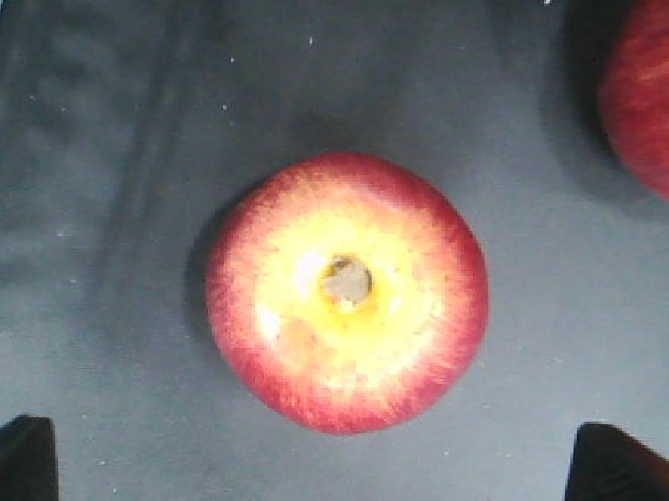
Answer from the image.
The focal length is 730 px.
Query: What is the remaining forward travel for the fingers to reach the apple at (347, 285)?
A: 7.3 cm
B: 4.3 cm
Result: A
Query: To aim straight at the apple at (347, 285), how far up or down in the tool frame should the gripper travel? Use centimetres.
Result: 0.5 cm up
